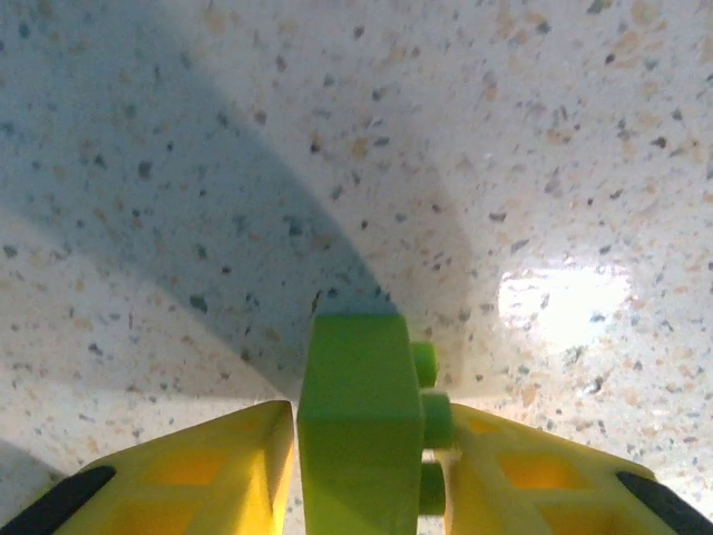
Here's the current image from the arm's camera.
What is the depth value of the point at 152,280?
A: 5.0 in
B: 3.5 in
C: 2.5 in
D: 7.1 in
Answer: B
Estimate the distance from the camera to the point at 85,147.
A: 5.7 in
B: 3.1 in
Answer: B
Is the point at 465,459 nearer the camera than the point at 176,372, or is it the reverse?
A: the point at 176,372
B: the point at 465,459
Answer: B
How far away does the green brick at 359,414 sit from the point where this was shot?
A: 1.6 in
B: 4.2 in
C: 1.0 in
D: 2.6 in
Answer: D
